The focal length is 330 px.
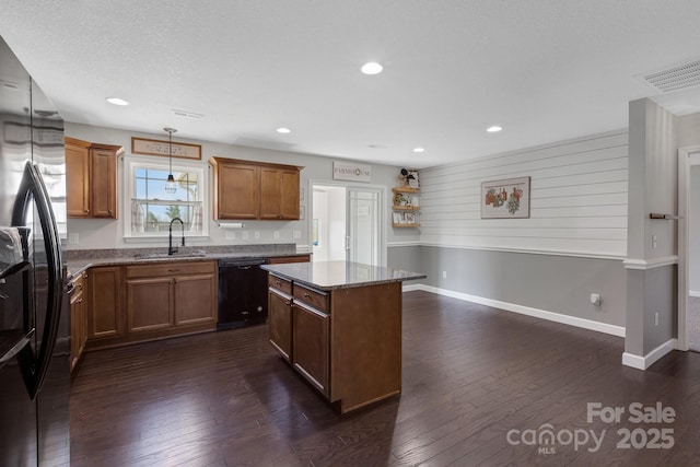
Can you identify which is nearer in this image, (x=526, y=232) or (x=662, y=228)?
(x=662, y=228)

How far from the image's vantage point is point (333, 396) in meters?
2.30

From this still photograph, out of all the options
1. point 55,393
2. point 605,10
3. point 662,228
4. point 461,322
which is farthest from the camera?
point 461,322

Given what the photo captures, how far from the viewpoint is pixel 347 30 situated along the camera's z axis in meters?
2.03

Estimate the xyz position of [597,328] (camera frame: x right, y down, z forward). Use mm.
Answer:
(3094, 1188, 4133)

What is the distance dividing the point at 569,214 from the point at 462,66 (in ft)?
10.1

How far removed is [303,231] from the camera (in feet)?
17.8

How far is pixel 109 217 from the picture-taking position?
389 centimetres

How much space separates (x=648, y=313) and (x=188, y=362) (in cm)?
442

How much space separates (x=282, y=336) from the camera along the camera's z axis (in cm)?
305

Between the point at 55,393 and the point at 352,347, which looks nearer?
the point at 55,393

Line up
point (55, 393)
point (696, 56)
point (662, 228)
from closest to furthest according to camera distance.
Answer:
point (55, 393), point (696, 56), point (662, 228)

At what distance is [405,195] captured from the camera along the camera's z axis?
261 inches

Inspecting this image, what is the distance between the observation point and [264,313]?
176 inches

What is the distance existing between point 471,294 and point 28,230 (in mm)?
5766

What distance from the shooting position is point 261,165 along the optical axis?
4.71m

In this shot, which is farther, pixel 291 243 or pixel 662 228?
pixel 291 243

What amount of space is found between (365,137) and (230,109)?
177 centimetres

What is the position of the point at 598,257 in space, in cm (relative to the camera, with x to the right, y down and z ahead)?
(312, 30, 415)

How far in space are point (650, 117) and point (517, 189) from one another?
6.66 ft

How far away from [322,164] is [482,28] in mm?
3827

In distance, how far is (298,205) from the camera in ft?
16.6

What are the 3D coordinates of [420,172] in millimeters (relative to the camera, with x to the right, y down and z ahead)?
(1451, -1259, 6805)
